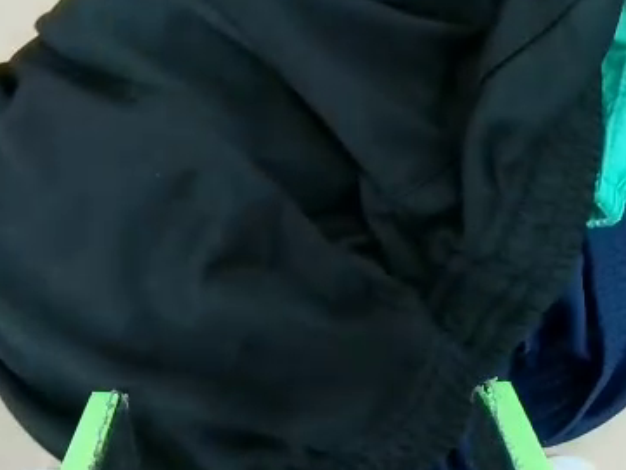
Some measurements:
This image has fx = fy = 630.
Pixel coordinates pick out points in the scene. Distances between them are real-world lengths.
Euclidean distance the spot at (342, 458) to the spot at (401, 7)	12.3 centimetres
the spot at (401, 7) z distance from camera	15.9 centimetres
the spot at (323, 65) camera range	16.2 centimetres
foreground pick, the spot at (505, 101) vs the spot at (292, 156)	the spot at (505, 101)
depth reading for the spot at (446, 18)	15.8 centimetres
the spot at (345, 401) z-depth	16.5 centimetres
